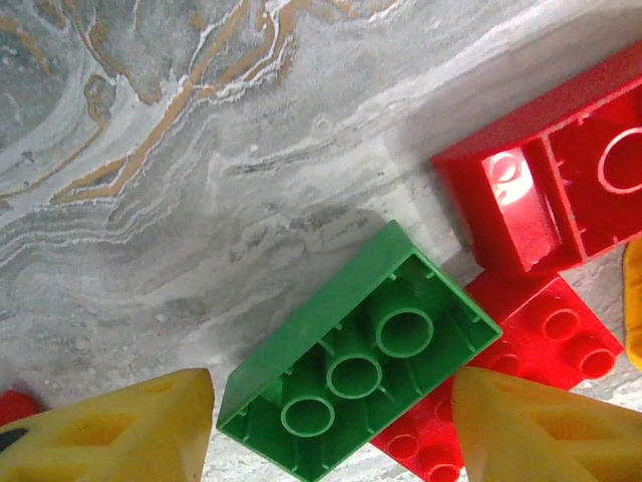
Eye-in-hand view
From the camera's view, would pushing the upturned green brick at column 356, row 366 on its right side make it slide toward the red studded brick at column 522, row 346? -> no
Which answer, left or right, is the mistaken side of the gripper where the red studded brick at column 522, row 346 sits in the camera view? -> left
